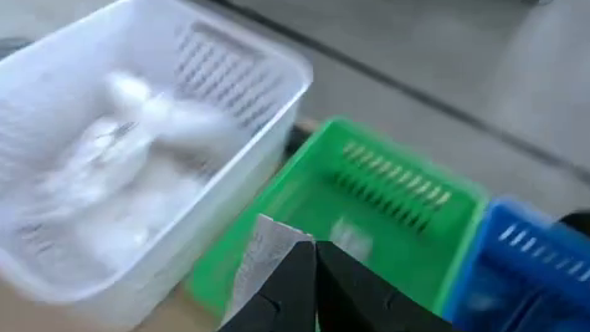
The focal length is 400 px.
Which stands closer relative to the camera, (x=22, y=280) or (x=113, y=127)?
(x=22, y=280)

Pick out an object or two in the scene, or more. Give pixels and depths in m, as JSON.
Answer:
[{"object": "green basket", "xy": [374, 212], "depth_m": 0.290}]

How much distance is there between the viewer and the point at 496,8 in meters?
2.116

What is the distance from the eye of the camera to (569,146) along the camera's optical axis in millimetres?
1505

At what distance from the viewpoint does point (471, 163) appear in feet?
4.554

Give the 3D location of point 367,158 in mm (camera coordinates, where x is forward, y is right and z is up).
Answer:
(270, 47, 5)

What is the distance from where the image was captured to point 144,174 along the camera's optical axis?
0.795ft

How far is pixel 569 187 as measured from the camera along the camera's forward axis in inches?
54.20

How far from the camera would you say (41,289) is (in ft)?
0.488

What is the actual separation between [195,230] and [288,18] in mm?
1704

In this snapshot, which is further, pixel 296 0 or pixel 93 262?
pixel 296 0

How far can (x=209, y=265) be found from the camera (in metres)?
0.198

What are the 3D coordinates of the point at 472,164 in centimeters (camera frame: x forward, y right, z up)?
(138.2, 59.8, 0.3)

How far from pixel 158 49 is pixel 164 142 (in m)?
0.108

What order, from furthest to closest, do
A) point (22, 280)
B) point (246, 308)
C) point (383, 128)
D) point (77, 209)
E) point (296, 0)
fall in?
1. point (296, 0)
2. point (383, 128)
3. point (77, 209)
4. point (22, 280)
5. point (246, 308)

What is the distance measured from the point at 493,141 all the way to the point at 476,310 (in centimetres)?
137.0

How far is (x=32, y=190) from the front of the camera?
0.238m

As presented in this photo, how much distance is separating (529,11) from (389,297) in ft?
8.258
